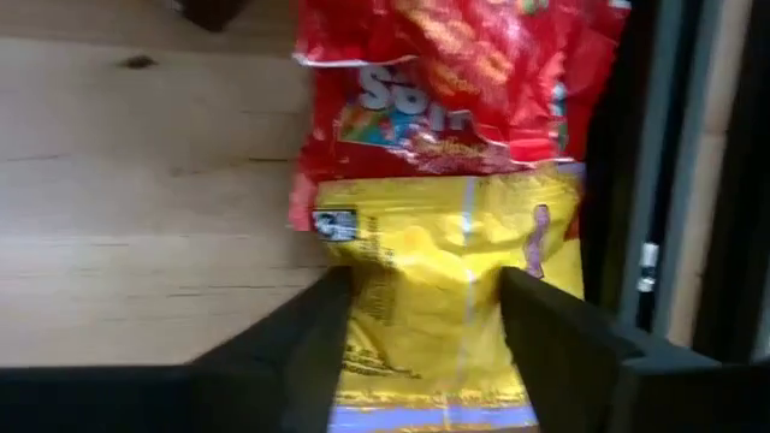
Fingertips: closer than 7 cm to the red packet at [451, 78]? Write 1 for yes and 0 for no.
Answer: 1
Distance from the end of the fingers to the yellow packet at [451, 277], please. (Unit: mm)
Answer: 13 mm
